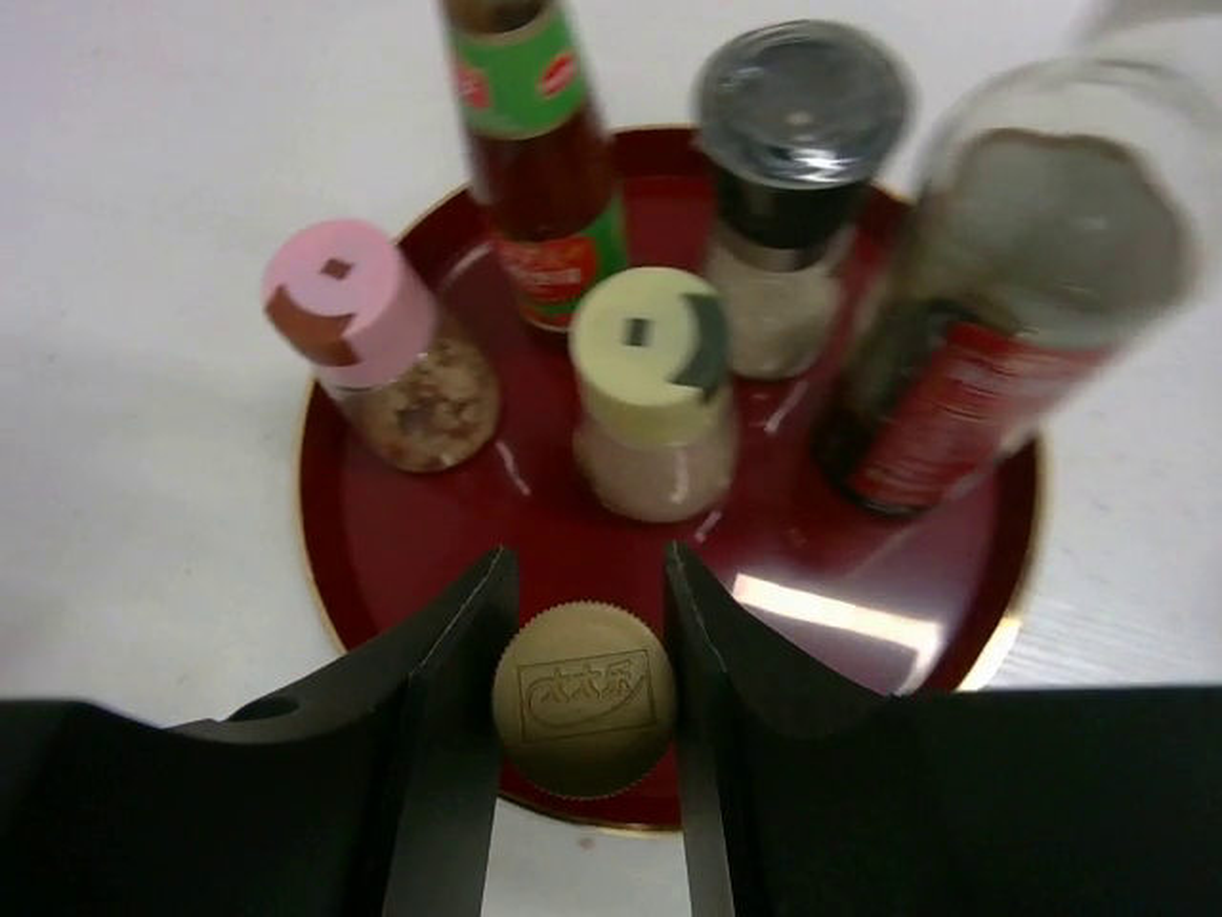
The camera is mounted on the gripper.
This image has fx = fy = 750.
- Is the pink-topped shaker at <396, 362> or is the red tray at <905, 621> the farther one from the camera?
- The red tray
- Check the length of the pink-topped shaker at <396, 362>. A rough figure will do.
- 0.11 m
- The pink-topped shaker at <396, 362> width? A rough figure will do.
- 0.05 m
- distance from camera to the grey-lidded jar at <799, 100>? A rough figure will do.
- 0.21 m
